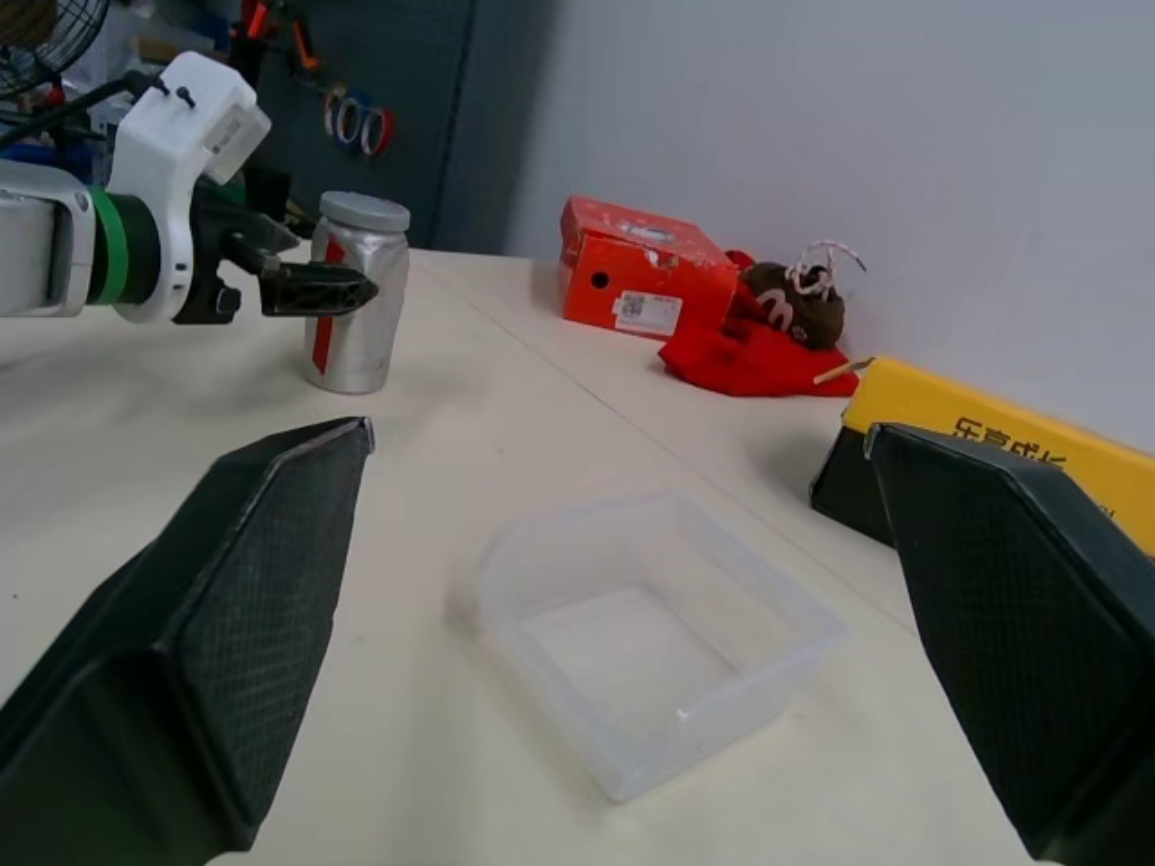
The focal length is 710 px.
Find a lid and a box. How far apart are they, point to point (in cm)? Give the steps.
Lid: pixel (363, 211), depth ≈ 39.4 cm
Box: pixel (643, 275), depth ≈ 69.2 cm
Difference in the image plane ≈ 19.0 cm
Depth difference = 69.2 - 39.4 = 29.8 cm
Distance = √(difference in the image plane² + depth difference²) = √(19.0² + 29.8²) = 35.3 cm
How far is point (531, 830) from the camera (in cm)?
20.8
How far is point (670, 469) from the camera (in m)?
0.462
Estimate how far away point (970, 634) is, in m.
0.075
